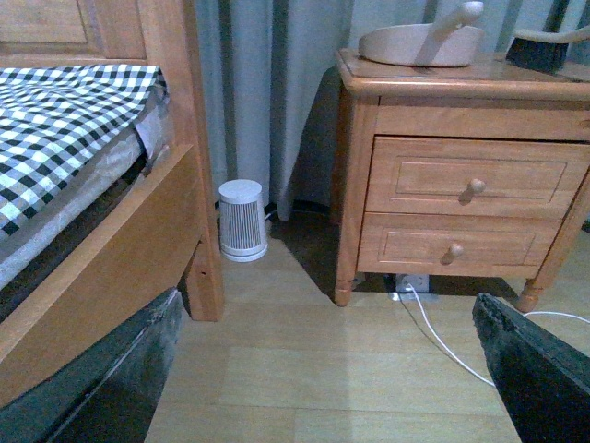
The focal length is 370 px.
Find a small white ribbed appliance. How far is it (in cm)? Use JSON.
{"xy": [244, 244], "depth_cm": 94.1}
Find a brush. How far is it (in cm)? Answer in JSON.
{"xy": [549, 54], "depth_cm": 62.5}
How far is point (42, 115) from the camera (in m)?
0.343
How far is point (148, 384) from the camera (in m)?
0.084
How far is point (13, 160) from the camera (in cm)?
27.3
